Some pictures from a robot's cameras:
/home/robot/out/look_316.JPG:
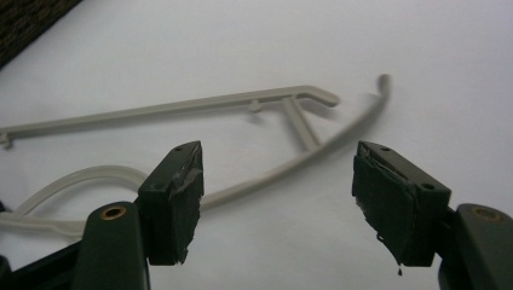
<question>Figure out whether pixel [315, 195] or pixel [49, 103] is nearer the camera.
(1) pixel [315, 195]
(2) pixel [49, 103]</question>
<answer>1</answer>
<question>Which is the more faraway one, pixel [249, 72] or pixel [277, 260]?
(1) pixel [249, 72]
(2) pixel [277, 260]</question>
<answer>1</answer>
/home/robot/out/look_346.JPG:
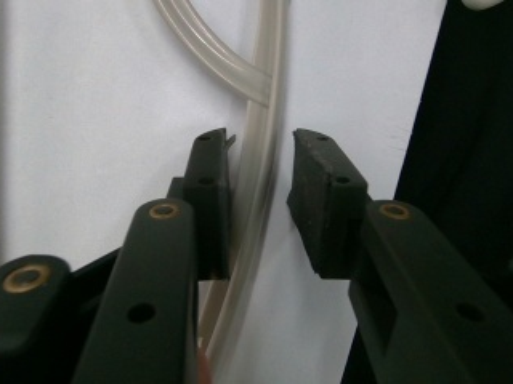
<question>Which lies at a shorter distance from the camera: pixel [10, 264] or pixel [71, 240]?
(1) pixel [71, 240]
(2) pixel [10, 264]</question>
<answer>2</answer>
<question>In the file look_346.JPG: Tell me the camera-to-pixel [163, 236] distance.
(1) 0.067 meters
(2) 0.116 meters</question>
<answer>1</answer>
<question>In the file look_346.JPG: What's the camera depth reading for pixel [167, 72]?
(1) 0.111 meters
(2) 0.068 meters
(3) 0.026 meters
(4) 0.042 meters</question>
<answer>1</answer>
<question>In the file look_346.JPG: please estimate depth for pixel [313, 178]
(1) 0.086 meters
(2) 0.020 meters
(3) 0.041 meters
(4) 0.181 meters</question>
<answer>1</answer>
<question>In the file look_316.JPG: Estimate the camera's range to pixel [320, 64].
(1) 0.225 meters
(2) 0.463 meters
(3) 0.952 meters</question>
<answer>1</answer>
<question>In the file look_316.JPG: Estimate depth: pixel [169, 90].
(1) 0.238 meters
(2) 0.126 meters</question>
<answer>1</answer>
